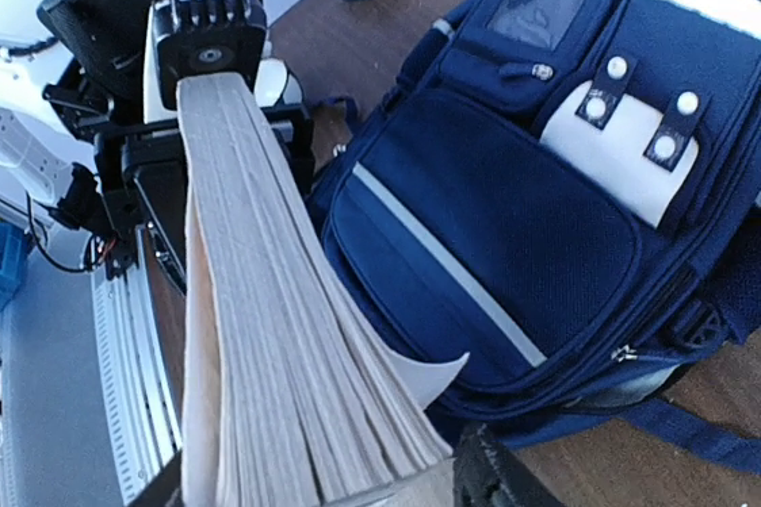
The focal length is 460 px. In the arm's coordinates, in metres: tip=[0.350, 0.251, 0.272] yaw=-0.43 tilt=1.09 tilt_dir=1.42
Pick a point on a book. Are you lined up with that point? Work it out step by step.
Book: pixel (308, 427)
Spot straight below the gripper: (341, 446)
Gap right in the picture ≈ 0.008 m (measured parallel to the ground, though from here the point appears left of the landing spot)
Gap up in the picture ≈ 0.002 m
Picture right, in the arm's axes = (cos(yaw), sin(yaw)) = (cos(-0.43), sin(-0.43)) = (0.909, -0.417)
Picture up, in the arm's axes = (-sin(yaw), cos(yaw)) = (0.417, 0.909)
Move = gap right × picture right + gap up × picture up = 0.008 × (0.909, -0.417) + 0.002 × (0.417, 0.909) = (0.008, -0.002) m
New position = tip + move = (0.350, 0.251) + (0.008, -0.002) = (0.358, 0.249) m
Distance to move = √(0.008² + (-0.002)²) = 0.008 m
Lined up (within 0.02 m)? 0.008 < 0.02, so yes
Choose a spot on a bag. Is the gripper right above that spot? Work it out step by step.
Bag: pixel (539, 211)
Spot straight below the gripper: (341, 446)
Gap right in the picture ≈ 0.055 m
Gap up in the picture ≈ 0.143 m
Picture right, in the arm's axes = (cos(yaw), sin(yaw)) = (cos(-0.43), sin(-0.43)) = (0.909, -0.417)
Picture up, in the arm's axes = (-sin(yaw), cos(yaw)) = (0.417, 0.909)
Move = gap right × picture right + gap up × picture up = 0.055 × (0.909, -0.417) + 0.143 × (0.417, 0.909) = (0.110, 0.107) m
New position = tip + move = (0.350, 0.251) + (0.110, 0.107) = (0.460, 0.358) m
Distance to move = √(0.110² + 0.107²) = 0.153 m
Lined up (within 0.02 m)? 0.153 ≥ 0.02, so no
